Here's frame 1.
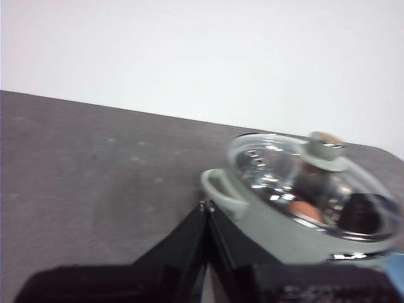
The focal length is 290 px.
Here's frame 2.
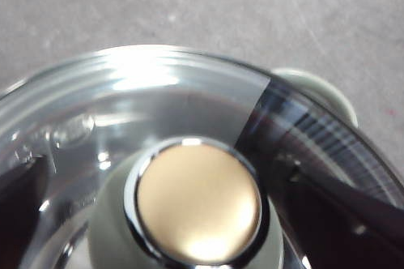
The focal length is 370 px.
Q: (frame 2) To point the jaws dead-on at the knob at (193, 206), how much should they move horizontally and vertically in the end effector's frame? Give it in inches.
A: Right: 0.4 in and down: 0.1 in
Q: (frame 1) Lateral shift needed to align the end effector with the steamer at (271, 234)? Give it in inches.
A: Right: 2.7 in
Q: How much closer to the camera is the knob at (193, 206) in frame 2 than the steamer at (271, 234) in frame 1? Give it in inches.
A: 7.6 in
